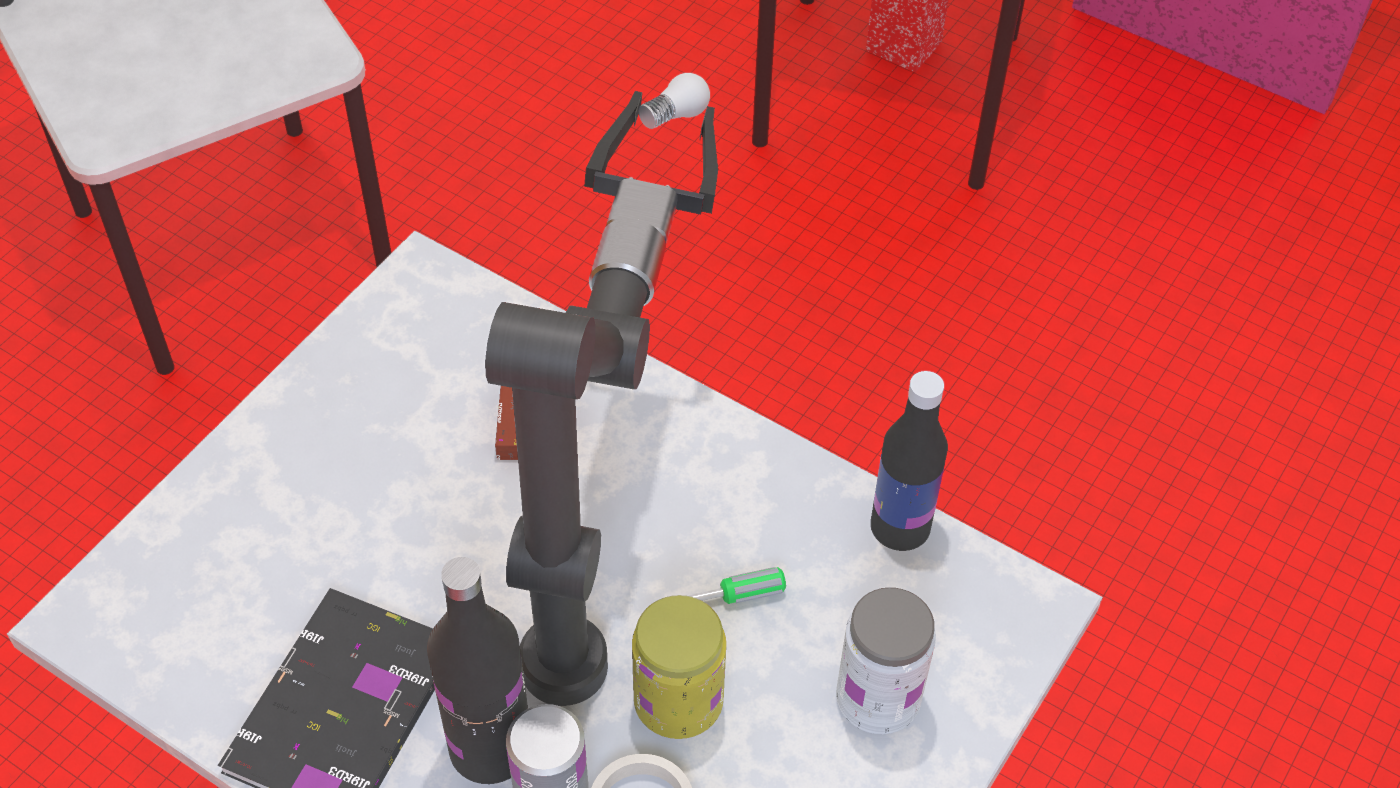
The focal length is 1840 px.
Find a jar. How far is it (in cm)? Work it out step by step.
Position in the image: (885, 660)
Opposite edges: (842, 652), (928, 669)
Apparent size = √((928 - 842)² + (669 - 652)²) = 88 px
Physical size ≈ 7.6 cm
Distance from the camera = focal length · physical size / apparent size = 1840 · 7.6 / 88 = 158.9 cm
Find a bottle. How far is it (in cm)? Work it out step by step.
Position in the image: (911, 468)
Opposite edges: (881, 454), (943, 467)
Apparent size = √((943 - 881)² + (467 - 454)²) = 63 px
Physical size ≈ 5.8 cm
Distance from the camera = focal length · physical size / apparent size = 1840 · 5.8 / 63 = 169.4 cm
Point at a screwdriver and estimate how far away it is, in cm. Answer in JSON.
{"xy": [748, 586], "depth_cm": 174.7}
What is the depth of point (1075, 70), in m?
3.320
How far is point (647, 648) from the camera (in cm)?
158.8
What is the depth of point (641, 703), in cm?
165.2
